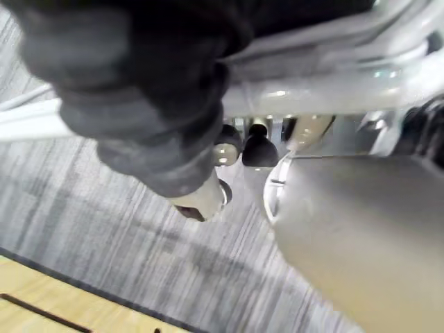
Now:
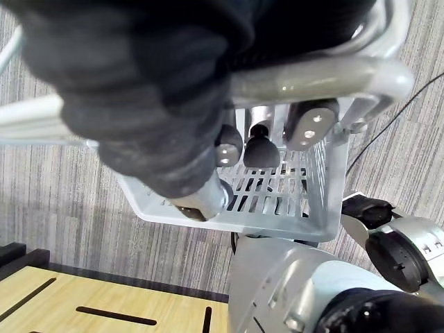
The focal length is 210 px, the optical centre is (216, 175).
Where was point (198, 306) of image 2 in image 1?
[146, 325]
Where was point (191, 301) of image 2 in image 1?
[139, 318]
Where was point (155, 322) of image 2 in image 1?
[89, 331]
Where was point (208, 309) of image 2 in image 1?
[157, 330]
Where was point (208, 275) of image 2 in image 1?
[166, 293]
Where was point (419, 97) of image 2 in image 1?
hidden
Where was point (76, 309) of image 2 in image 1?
[0, 296]
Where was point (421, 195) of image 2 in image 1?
hidden
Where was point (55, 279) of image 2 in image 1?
out of view
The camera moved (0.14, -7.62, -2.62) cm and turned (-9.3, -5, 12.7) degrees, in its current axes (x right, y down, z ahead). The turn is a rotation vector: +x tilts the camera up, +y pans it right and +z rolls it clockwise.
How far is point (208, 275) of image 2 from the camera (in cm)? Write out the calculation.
Match in image 1: (166, 293)
Lens distortion: small
Without the rotation = (166, 293) rotated by (9.3, 5, -12.7) degrees = (209, 256)
Shift in y = 256 - 275 = -19 px
Pixels from centre = 256 - 175 = 81 px
Depth = (focal length * move down - pixels from centre * move ahead) / shift = (210 * (-7.62) - 81 * (-2.62)) / (-19) = (-1600.2 - (-212.22)) / (-19) = -1387.98 / (-19) = 73.1 cm
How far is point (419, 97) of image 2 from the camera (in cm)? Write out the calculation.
Match in image 1: hidden, so can't triangulate
Depth by eye ~ 57.0 cm
